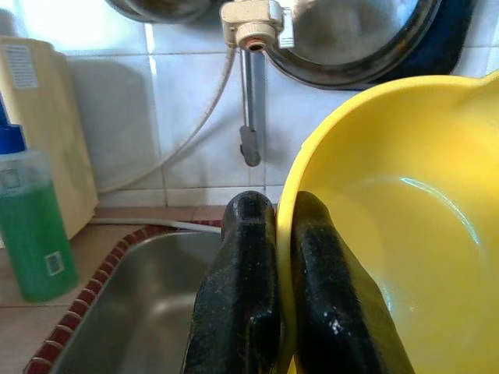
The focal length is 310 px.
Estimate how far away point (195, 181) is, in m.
0.60
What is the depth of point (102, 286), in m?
0.41
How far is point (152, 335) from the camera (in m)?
0.49
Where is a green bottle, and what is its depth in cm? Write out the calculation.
Position in the image: (31, 234)
Endpoints: (5, 123), (50, 299)
Size in pixels = √((50 - 5)² + (299 - 123)²) = 182 px
Real size ≈ 20.4 cm
Depth = focal length · real size / size in pixels = 310 · 20.4 / 182 = 34.7 cm
